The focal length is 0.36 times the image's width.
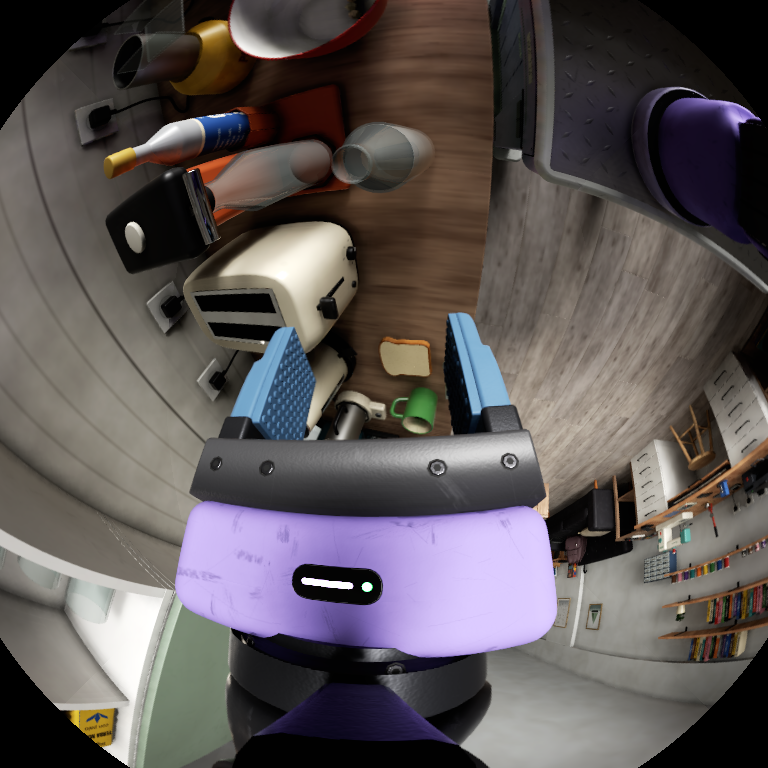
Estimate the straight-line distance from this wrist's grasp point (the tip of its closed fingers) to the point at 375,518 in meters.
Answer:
0.086

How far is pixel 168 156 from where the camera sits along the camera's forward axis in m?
0.161

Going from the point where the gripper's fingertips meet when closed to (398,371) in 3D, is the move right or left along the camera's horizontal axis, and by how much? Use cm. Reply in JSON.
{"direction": "right", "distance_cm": 3.8}

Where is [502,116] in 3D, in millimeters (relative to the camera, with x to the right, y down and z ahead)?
(308, -696, 432)

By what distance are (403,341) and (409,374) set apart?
95 millimetres

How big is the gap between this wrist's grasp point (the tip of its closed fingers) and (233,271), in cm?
30.6

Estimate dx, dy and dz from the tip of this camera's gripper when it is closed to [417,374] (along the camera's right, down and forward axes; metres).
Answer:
(0.082, -0.006, 0.503)

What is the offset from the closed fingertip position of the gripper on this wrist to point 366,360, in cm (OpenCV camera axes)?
(-3.7, -4.1, 53.5)

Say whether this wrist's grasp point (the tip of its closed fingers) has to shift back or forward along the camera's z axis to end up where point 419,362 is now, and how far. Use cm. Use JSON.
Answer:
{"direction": "forward", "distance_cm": 47.2}

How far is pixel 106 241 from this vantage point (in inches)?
10.62

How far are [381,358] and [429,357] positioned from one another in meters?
0.111

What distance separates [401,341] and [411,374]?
3.75 inches

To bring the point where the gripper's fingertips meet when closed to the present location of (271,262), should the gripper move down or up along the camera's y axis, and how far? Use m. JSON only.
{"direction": "up", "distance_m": 0.141}

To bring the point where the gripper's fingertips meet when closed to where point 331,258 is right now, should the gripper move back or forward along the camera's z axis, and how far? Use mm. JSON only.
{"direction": "forward", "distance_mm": 243}

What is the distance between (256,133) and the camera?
24.5 centimetres

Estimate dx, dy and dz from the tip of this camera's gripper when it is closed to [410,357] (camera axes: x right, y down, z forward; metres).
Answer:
(0.062, -0.042, 0.468)

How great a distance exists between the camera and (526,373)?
5.528ft

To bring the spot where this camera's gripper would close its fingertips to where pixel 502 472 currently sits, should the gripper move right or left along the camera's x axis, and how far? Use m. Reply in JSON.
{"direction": "right", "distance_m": 0.032}

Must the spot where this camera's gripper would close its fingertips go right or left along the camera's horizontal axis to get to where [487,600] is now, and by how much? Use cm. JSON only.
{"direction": "right", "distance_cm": 2.5}

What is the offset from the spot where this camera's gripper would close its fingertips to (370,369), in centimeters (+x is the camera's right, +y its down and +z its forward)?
(-2.9, -2.0, 55.6)
